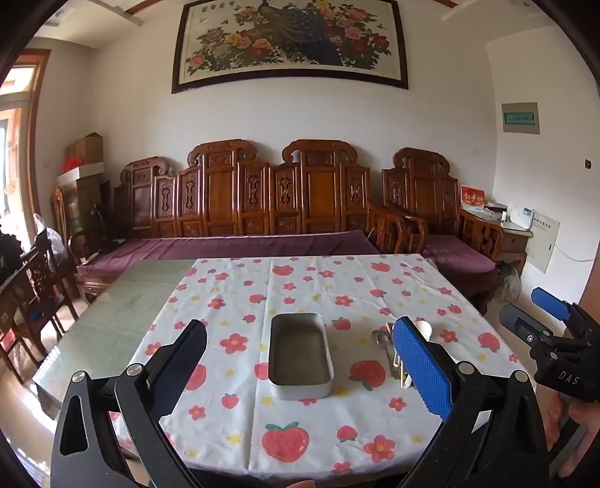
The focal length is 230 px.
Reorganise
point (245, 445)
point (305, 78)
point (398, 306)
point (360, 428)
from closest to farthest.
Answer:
1. point (245, 445)
2. point (360, 428)
3. point (398, 306)
4. point (305, 78)

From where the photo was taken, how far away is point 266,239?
1456 mm

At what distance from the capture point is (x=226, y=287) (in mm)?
745

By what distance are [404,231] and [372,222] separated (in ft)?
1.507

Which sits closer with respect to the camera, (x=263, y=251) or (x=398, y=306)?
(x=398, y=306)

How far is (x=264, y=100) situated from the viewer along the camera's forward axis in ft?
4.406

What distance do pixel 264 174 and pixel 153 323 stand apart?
1216mm

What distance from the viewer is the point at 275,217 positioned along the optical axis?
1.546 metres

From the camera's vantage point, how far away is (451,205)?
1.530 meters

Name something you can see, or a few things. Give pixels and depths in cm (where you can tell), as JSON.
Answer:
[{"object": "empty grey metal tin", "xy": [300, 356], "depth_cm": 48.1}, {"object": "glass-topped table", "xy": [124, 300]}, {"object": "carved wooden sofa", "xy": [244, 210], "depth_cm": 153.3}, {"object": "strawberry-print tablecloth", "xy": [300, 285], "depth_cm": 75.9}]

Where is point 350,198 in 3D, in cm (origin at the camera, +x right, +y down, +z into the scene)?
(34.7, -39.3, 153.1)

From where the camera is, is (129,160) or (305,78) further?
(129,160)

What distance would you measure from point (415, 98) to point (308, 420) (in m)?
2.001

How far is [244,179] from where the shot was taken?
1.498 metres

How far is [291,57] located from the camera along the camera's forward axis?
1.186 meters

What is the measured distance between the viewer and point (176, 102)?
129.1 centimetres

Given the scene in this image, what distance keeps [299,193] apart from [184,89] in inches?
48.77

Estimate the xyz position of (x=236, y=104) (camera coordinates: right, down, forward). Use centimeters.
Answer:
(-44.7, -107.0, 134.5)
